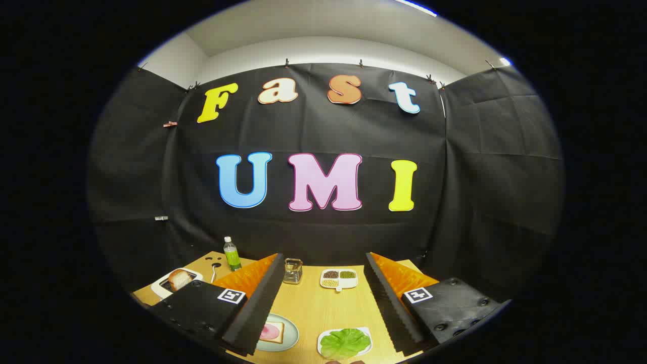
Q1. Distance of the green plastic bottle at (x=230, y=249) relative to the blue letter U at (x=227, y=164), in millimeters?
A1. 509

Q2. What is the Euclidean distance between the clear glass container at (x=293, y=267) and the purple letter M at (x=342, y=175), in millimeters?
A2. 523

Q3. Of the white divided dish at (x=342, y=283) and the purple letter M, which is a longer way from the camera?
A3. purple letter M

